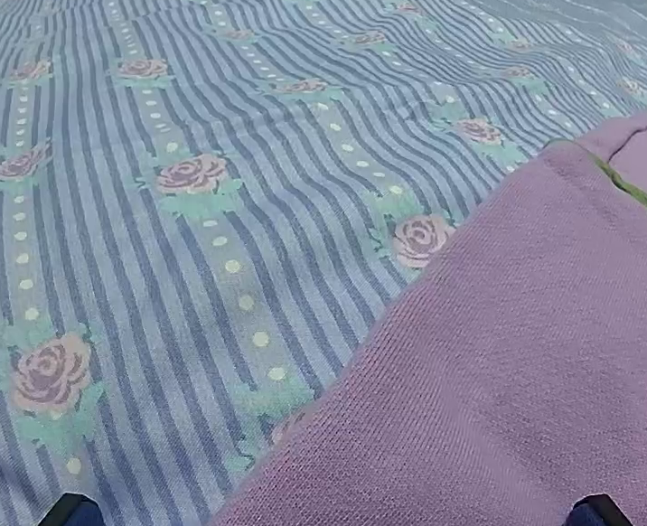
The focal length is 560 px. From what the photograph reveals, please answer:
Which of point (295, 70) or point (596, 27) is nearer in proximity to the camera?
point (295, 70)

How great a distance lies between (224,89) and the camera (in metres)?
0.323

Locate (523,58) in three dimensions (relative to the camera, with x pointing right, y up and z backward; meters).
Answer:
(0.160, 0.170, -0.408)

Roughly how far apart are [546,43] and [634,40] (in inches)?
7.42

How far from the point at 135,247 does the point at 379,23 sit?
0.321m

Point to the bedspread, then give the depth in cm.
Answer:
[145,119], 29.1 cm

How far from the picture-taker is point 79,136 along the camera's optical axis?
27.8 centimetres

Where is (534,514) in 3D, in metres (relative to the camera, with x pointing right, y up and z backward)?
(0.053, -0.062, -0.121)

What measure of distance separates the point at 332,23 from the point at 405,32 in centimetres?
6.0

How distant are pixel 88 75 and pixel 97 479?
0.294 m

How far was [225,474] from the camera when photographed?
147mm

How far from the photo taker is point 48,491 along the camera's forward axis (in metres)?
0.137

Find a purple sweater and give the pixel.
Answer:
(509, 436)

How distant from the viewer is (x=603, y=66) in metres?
0.425

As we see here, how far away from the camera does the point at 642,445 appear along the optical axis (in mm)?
136

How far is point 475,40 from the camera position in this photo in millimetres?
428

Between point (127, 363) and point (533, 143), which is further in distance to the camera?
point (533, 143)

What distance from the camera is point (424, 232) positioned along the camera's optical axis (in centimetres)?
22.4

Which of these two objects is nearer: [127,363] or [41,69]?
[127,363]
